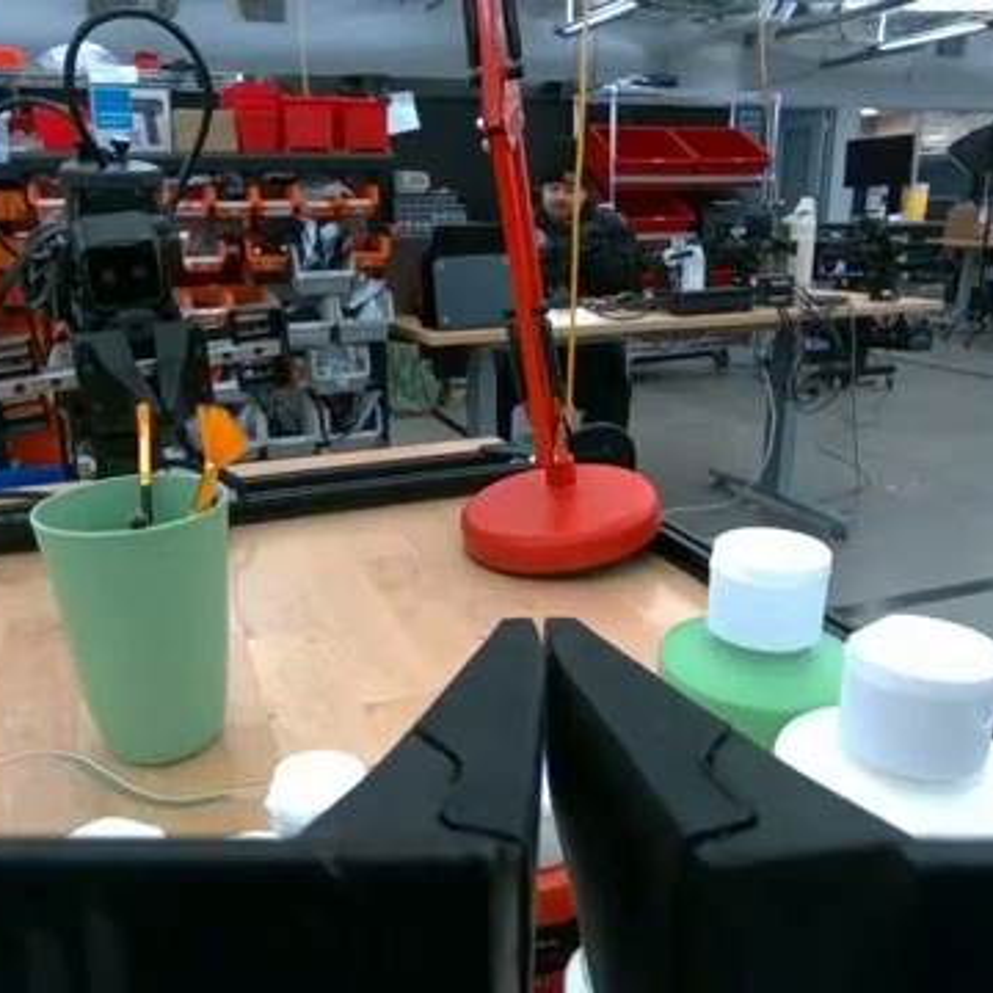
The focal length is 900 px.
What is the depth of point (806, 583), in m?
0.203
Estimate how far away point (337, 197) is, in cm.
220.8
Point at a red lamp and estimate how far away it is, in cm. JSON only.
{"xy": [564, 519], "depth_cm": 62.8}
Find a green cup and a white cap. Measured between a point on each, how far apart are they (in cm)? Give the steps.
Green cup: at (142, 580), depth ≈ 38.2 cm
White cap: at (925, 671), depth ≈ 16.1 cm
Offset across the image ≈ 21.6 cm
Depth offset = 38.2 - 16.1 = 22.1 cm
Total distance = √(offset across the image² + depth offset²) = √(21.6² + 22.1²) = 30.9 cm
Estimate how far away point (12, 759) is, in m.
0.425
